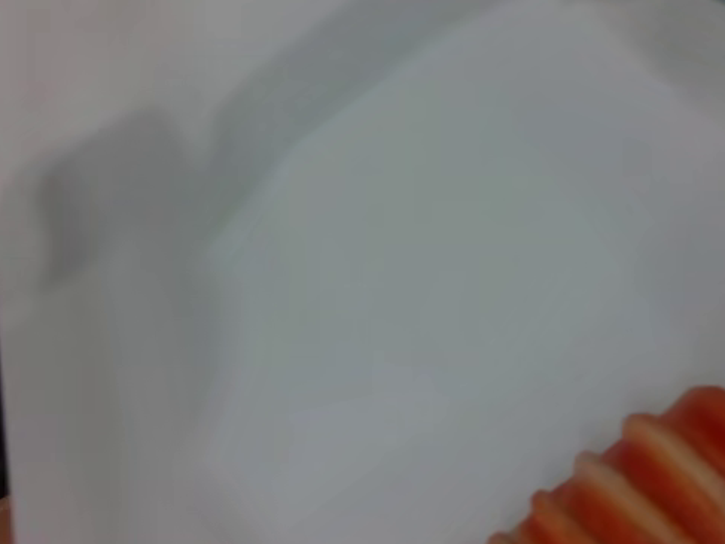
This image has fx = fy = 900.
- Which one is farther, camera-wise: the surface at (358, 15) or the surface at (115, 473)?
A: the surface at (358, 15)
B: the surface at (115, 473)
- A
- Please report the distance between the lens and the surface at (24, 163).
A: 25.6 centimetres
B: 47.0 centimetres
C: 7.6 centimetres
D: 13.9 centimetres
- B
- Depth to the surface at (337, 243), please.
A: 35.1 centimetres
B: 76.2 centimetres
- A
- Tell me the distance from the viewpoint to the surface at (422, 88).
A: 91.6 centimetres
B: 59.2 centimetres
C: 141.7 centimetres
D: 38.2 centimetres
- D
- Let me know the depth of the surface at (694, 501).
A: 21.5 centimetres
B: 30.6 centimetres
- A
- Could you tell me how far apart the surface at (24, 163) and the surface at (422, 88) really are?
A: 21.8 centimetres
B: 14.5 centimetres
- A
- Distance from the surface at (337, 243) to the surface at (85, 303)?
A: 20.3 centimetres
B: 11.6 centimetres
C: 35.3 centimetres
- B
